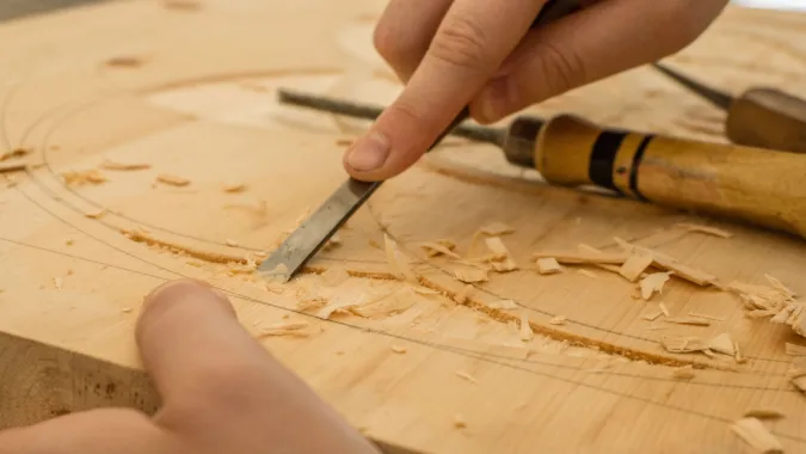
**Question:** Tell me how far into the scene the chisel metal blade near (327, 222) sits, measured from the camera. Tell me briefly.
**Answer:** Approximately 33.6cm.

